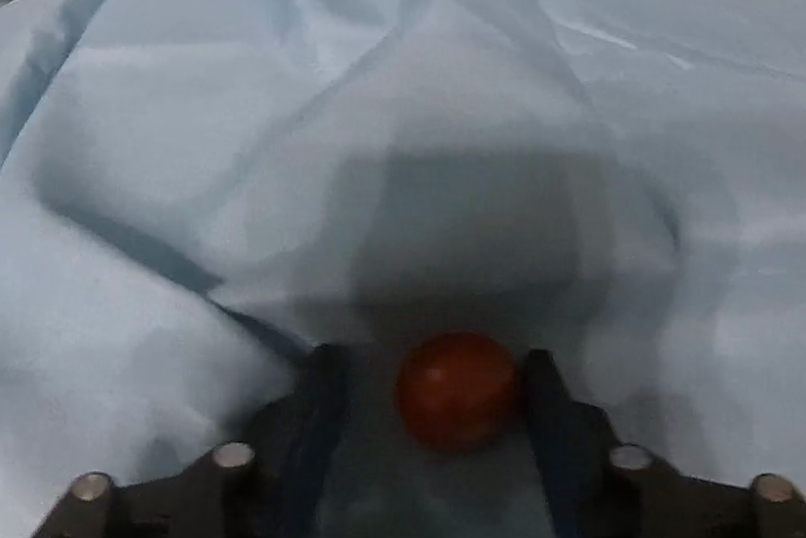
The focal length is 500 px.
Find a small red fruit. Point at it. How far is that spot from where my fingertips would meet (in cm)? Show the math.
Where the fingertips would meet: at (438, 367), depth ≈ 13.1 cm
Small red fruit: at (457, 386), depth ≈ 10.3 cm
Forward = object depth − fingertip depth = 10.3 − 13.1 = -2.8 cm
Right of the fingertips ≈ 0.4 cm
Down from the fingertips ≈ -0.3 cm
Total distance = √(forward² + right² + down²) = √((-2.8)² + 0.4² + (-0.3)²) = 2.8 cm
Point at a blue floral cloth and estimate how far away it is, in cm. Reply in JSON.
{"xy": [398, 50], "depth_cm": 14.2}
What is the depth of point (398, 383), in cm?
10.8
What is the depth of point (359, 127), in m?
0.13
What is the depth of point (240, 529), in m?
0.06
